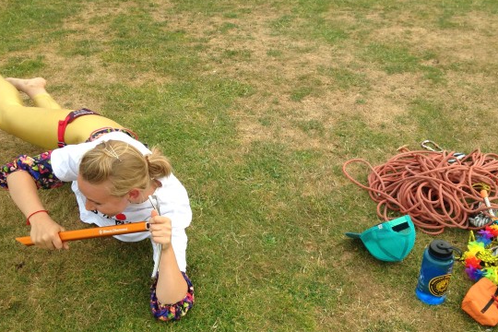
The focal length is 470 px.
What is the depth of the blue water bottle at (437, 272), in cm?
252.0
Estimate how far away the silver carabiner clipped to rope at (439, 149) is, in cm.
393.8
